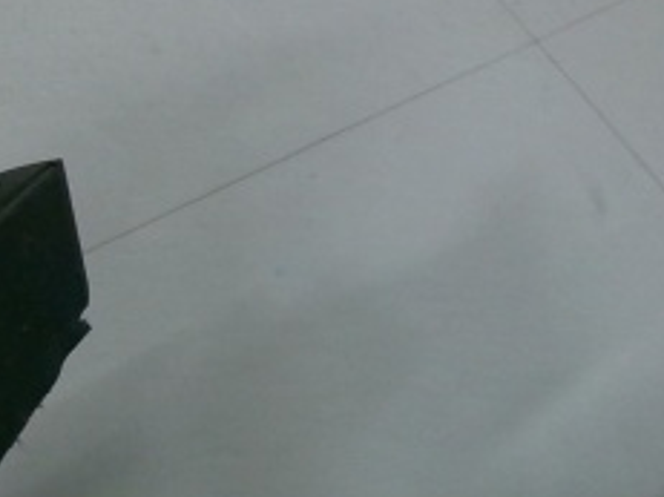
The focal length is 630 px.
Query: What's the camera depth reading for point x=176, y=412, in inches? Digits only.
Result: 4.8
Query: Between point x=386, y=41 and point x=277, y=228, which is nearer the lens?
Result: point x=277, y=228
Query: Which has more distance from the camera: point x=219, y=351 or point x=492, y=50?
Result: point x=492, y=50
